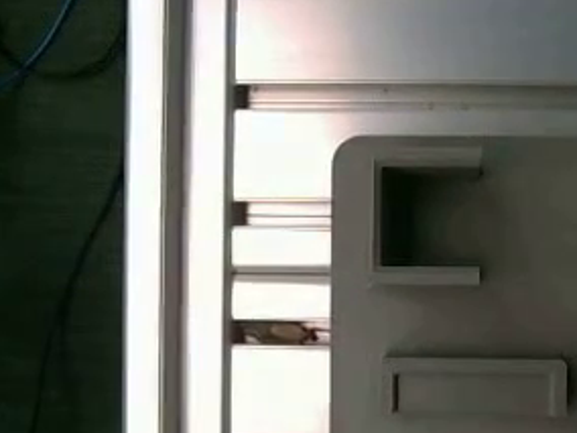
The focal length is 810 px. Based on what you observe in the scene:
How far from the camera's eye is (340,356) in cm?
26.2

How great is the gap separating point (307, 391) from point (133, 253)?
7.6 centimetres

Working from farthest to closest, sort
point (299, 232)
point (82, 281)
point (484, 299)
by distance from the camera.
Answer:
point (82, 281) > point (299, 232) > point (484, 299)

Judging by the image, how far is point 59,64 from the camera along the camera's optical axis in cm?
121.7

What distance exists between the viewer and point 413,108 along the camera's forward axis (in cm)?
27.1

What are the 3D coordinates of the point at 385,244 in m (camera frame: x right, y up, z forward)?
(0.028, -0.008, 0.232)

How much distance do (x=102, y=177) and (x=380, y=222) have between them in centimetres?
101.3

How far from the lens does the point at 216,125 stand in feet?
0.923

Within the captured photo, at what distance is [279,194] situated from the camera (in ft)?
0.908

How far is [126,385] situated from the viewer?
0.924 feet

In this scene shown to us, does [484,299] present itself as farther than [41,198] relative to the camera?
No

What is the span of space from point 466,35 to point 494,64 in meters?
0.014

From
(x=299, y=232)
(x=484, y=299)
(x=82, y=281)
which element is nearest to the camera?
(x=484, y=299)

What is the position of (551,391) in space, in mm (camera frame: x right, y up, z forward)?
(81, -54, 238)

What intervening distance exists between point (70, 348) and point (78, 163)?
26.4cm

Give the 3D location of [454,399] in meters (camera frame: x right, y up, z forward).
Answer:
(0.052, -0.057, 0.245)

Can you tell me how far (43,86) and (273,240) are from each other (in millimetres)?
1022

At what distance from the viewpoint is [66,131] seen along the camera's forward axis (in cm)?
121.2

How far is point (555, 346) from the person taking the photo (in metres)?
0.248

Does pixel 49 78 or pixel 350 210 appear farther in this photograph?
pixel 49 78

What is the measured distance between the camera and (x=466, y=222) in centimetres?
25.6

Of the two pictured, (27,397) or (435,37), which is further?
(27,397)
